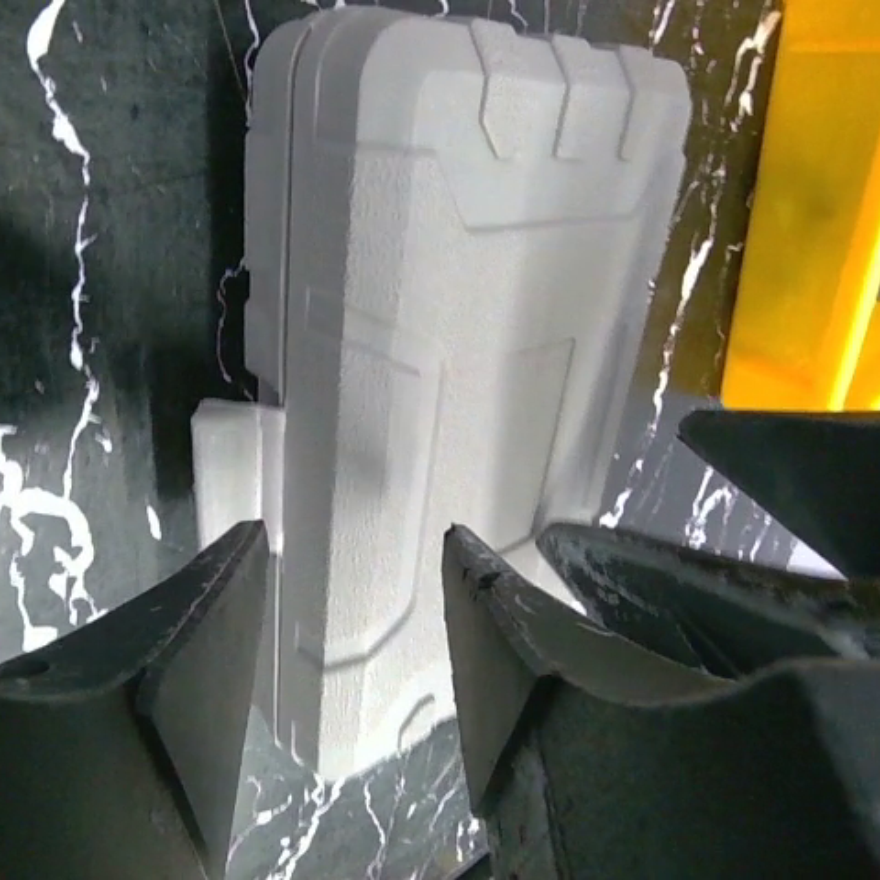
- How much reach is still needed along the approach axis to get level with the yellow tray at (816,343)? Tell me briefly.
- I'd say 17.0 cm.
- For alignment with the yellow tray, is a left correction of the hand required?
- no
